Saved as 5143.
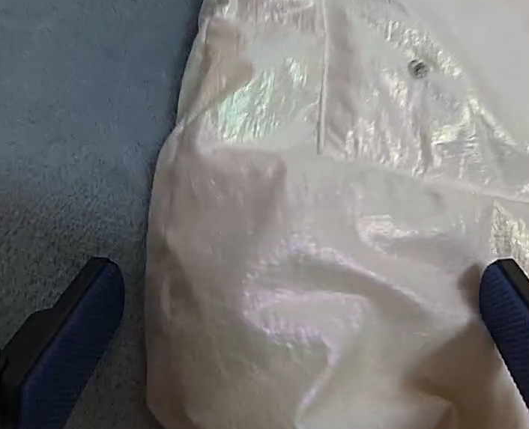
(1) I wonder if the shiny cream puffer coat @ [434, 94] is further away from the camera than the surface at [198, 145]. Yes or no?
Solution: Yes.
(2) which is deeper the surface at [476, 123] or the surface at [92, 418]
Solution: The surface at [476, 123], by depth.
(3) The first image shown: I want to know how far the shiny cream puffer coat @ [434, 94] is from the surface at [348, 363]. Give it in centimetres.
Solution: That's roughly 8.7 centimeters.
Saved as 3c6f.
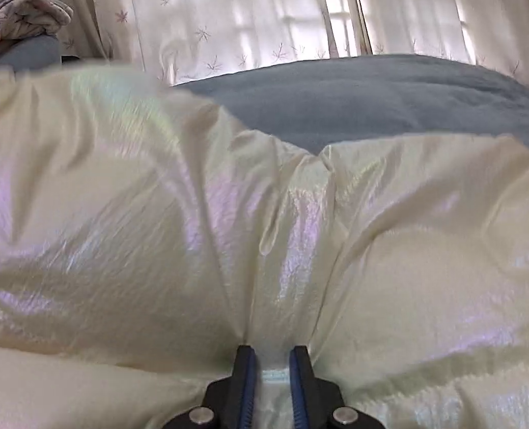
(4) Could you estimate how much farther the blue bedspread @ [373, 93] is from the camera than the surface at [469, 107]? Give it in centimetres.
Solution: The gap is 9.7 centimeters.
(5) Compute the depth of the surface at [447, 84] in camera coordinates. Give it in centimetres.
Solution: I'd estimate 64.7 centimeters.
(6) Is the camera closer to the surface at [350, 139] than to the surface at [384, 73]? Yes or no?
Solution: Yes.
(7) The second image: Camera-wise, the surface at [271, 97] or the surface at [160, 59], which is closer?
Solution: Looks like the surface at [271, 97].
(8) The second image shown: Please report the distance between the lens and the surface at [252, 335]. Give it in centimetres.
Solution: Roughly 12.8 centimeters.
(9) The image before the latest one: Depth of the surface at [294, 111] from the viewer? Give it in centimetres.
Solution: Close to 12.1 centimeters.
